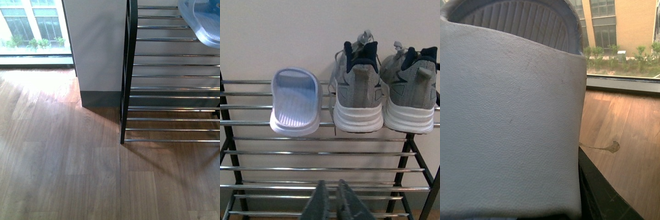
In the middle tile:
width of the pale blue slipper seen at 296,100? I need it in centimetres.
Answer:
Around 8.8 centimetres across.
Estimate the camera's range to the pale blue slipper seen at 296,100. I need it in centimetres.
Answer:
Close to 47.9 centimetres.
